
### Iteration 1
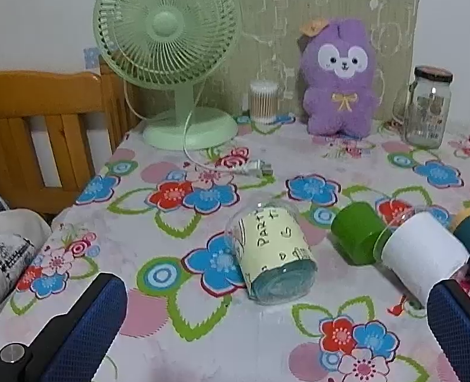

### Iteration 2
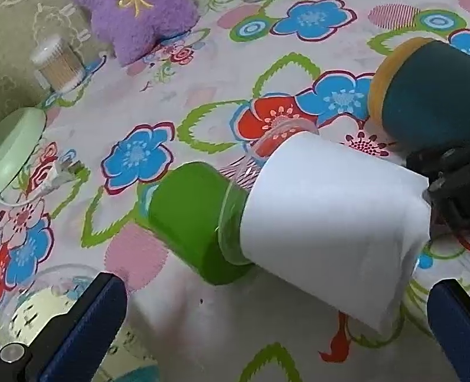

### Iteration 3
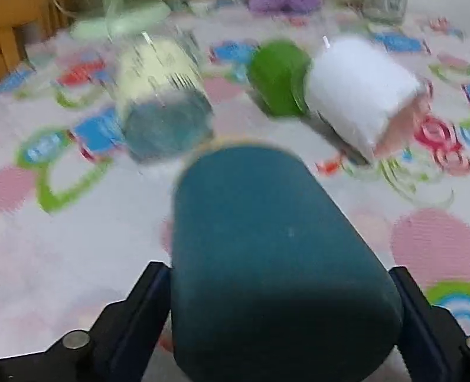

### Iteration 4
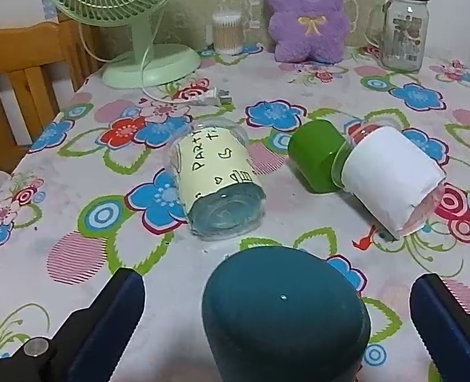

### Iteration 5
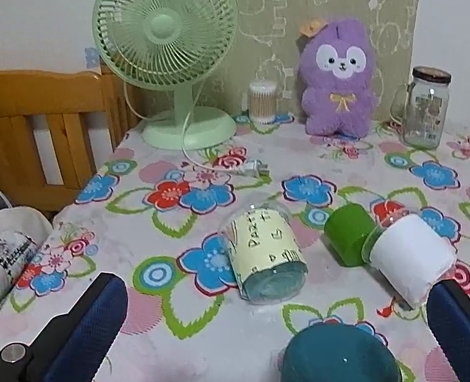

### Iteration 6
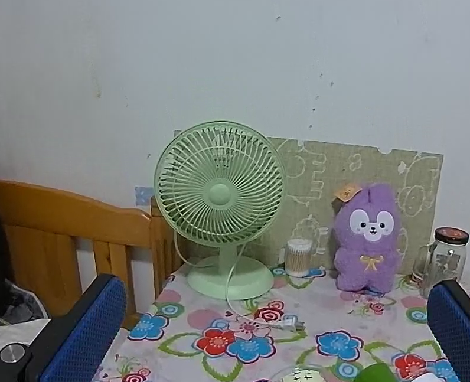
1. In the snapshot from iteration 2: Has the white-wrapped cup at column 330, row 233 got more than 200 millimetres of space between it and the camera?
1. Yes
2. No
2
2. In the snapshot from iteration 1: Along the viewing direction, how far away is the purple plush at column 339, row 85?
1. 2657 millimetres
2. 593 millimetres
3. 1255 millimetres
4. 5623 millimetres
2
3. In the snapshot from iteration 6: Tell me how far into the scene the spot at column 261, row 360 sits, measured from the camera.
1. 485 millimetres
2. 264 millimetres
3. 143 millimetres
1
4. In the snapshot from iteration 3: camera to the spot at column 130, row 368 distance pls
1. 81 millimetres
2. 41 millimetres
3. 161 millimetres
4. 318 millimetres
1
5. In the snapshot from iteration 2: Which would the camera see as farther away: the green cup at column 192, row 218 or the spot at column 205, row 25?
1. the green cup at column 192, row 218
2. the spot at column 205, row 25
2
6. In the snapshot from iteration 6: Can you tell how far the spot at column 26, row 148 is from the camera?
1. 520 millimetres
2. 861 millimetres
2
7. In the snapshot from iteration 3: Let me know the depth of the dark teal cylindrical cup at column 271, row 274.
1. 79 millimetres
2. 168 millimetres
1
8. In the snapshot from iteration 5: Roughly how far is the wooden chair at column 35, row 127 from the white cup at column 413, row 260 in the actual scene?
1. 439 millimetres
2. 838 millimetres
2
